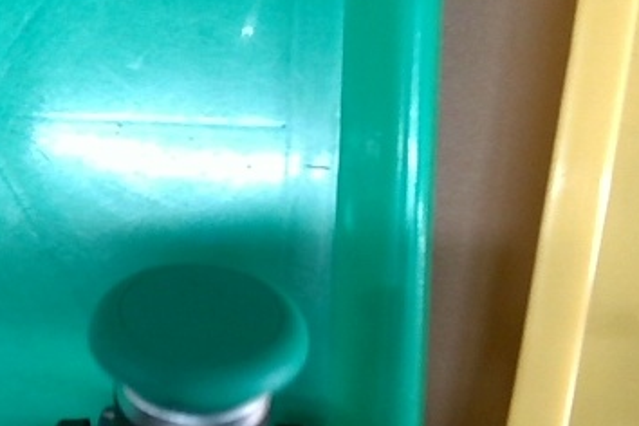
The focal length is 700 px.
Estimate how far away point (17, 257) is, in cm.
19.5
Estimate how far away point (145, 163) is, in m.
0.194
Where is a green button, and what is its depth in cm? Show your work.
Pixel: (201, 338)
Edge pixels: (91, 339), (305, 339)
Span in pixels = 305 − 91 = 214 px
Actual span ≈ 4.2 cm
Distance = focal length × actual span / span in pixels = 700 × 4.2 / 214 = 13.7 cm
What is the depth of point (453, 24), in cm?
19.4
